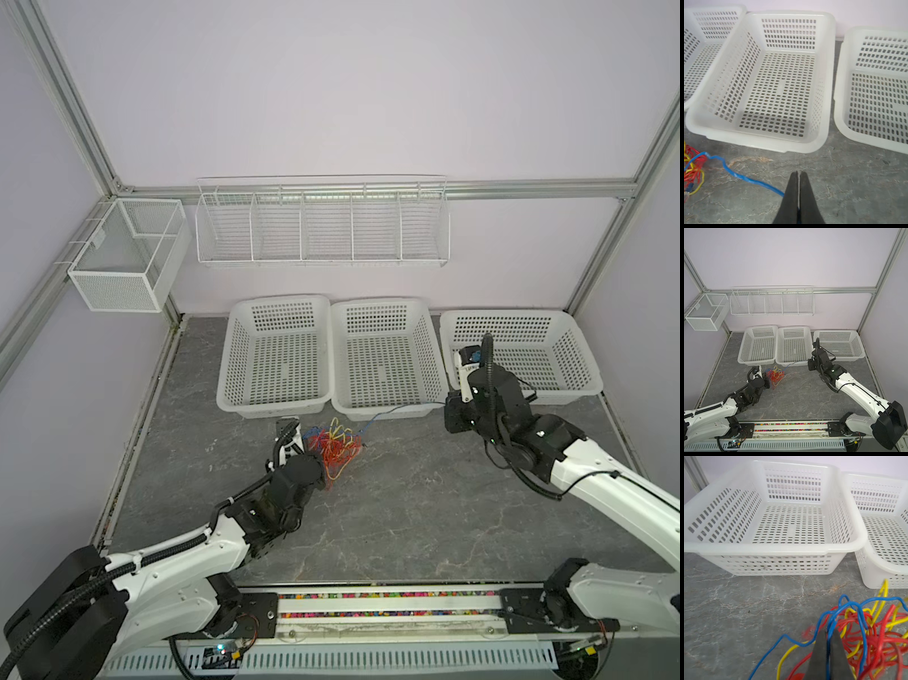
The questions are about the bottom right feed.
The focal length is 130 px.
(1) How far from the camera would you say the spot at <730, 639> is (m)?
Solution: 0.207 m
(2) From the camera's point of view, which is nearer: the spot at <727, 513> or the spot at <824, 505>?
Solution: the spot at <727, 513>
(3) distance from camera to the spot at <893, 469> (m)?
Solution: 0.375 m
(4) What distance is the spot at <798, 537> from the camera at (m)?
Solution: 0.322 m
(5) In the actual world, the spot at <893, 469> is how far from the spot at <824, 505> (m)?
Solution: 0.281 m
(6) Let me check the distance from the spot at <798, 537> to the spot at <889, 551>. In m, please.
Solution: 0.234 m
(7) Can you tell how far the spot at <889, 551> is from the camera (m)?
Solution: 0.276 m
(8) Estimate the real-world distance between the spot at <730, 639> and the spot at <755, 588>. In m, please.
Solution: 0.079 m
